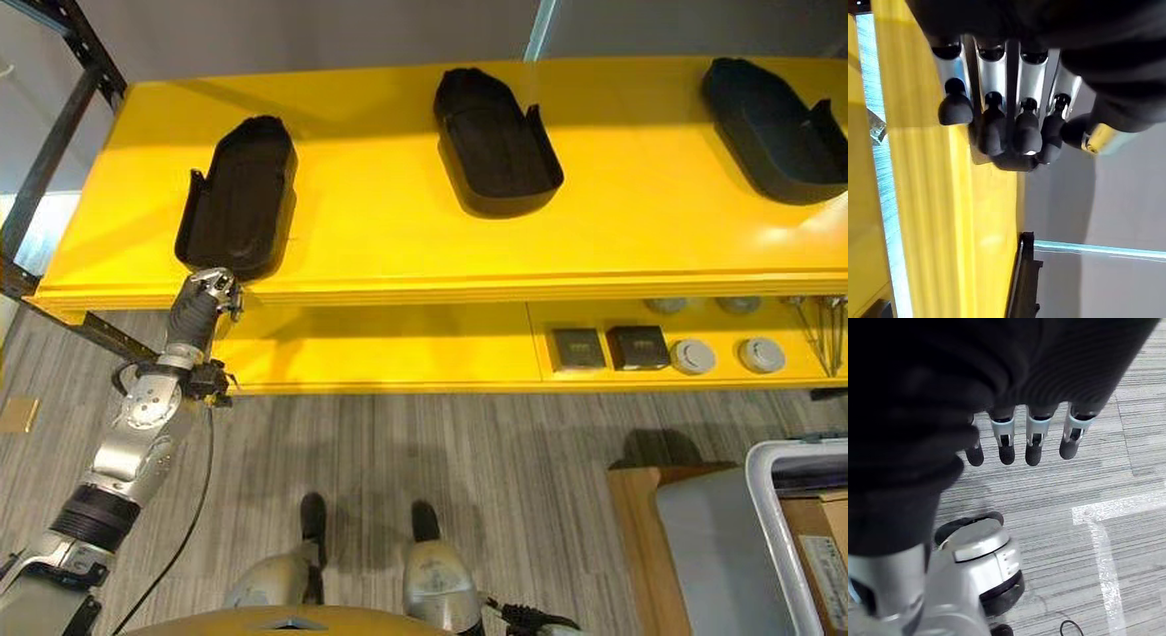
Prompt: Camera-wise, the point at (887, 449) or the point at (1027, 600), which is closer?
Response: point at (887, 449)

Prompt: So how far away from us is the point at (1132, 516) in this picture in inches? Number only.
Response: 25.1

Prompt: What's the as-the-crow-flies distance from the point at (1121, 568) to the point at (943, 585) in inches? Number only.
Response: 23.5

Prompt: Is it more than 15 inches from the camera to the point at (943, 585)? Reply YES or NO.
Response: NO.

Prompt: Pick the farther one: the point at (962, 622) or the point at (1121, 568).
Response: point at (1121, 568)

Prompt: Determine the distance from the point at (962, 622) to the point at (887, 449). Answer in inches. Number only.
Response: 5.8

